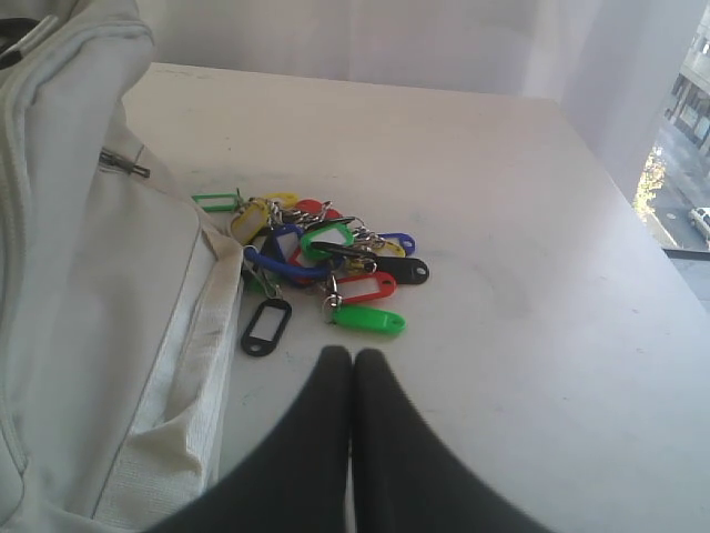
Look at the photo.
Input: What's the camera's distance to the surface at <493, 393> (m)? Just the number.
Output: 0.318
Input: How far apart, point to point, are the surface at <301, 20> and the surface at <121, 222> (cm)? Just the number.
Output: 49.1
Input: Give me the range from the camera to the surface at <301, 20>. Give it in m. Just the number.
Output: 0.713
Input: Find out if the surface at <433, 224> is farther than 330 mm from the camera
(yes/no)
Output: yes
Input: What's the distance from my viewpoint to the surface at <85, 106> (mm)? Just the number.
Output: 193
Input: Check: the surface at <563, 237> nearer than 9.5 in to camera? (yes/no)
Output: no
